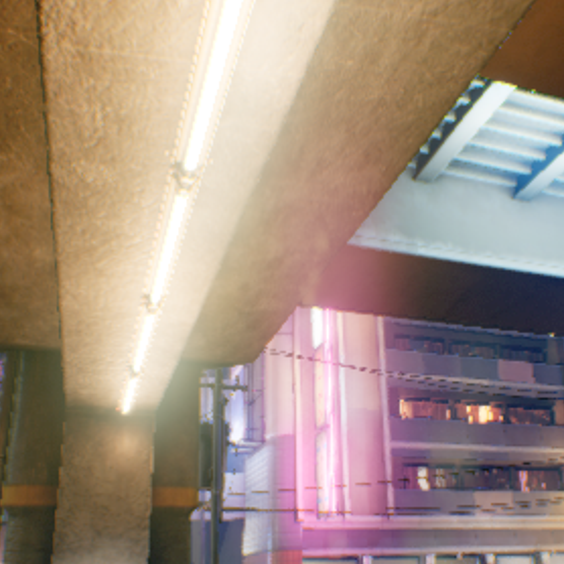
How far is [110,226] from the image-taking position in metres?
5.82

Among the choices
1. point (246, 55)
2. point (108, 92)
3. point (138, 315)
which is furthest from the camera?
point (138, 315)

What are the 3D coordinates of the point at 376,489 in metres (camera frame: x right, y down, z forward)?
(3.99, 8.81, 26.15)

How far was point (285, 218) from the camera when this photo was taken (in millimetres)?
6887

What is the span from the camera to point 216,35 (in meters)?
3.90

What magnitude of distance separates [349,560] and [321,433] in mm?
10774

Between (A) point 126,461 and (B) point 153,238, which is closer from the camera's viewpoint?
(B) point 153,238

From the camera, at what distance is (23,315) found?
9.22 meters

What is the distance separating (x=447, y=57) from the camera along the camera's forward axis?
4.89 metres

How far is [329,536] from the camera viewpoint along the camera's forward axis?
24.8 m

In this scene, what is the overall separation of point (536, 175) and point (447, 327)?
69.8ft

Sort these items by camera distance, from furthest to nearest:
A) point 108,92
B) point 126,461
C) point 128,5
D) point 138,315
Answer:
point 126,461 > point 138,315 > point 108,92 > point 128,5

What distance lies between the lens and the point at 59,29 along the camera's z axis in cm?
392

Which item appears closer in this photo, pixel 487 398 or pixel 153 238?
pixel 153 238

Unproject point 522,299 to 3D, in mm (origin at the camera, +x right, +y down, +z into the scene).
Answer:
(4102, 332, 10825)

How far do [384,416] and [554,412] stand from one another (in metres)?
10.6

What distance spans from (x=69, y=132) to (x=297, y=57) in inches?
66.4

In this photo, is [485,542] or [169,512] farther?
[485,542]

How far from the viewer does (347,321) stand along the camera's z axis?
29.2 meters

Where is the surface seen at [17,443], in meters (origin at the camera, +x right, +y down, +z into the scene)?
(-4.56, 2.86, 11.32)

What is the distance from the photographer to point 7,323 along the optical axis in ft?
31.1

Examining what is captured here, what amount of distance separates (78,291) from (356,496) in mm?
21380

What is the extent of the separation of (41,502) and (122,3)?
9451 mm
